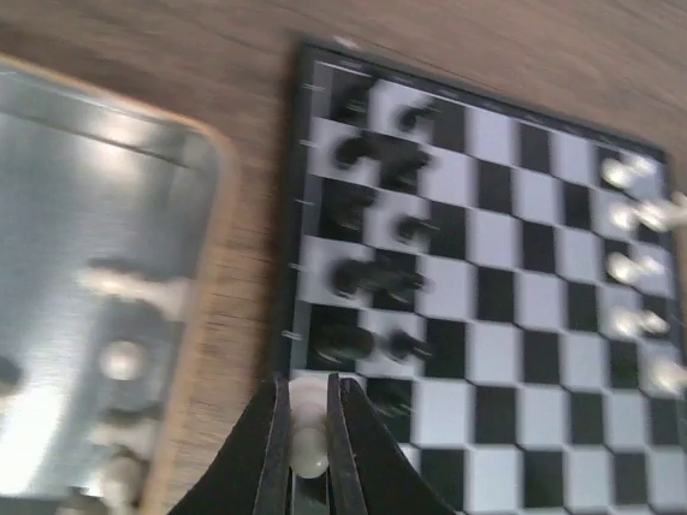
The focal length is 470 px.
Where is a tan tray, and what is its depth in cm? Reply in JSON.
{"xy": [61, 183], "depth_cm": 21.0}
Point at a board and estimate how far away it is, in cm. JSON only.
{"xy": [495, 297], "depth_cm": 26.1}
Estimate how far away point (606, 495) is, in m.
0.261
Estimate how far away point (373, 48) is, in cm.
28.6
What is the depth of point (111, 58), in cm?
23.1
